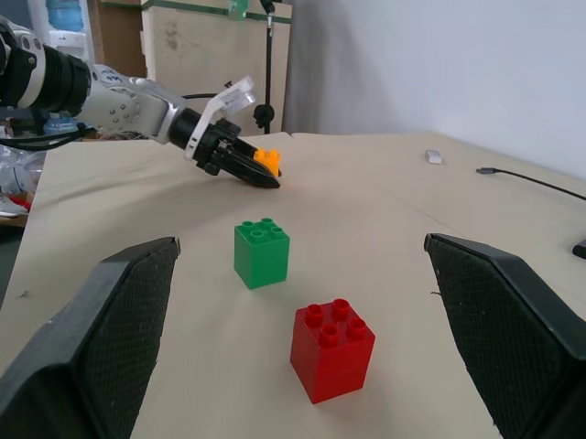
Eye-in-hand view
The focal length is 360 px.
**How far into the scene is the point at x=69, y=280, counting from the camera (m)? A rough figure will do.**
0.26 m

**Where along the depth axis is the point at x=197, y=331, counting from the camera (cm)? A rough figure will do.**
23 cm

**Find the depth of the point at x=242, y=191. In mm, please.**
433 mm

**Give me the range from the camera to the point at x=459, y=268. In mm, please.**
86 mm

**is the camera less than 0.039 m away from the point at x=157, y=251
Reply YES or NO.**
NO

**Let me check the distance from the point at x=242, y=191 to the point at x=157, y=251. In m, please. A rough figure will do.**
0.35 m

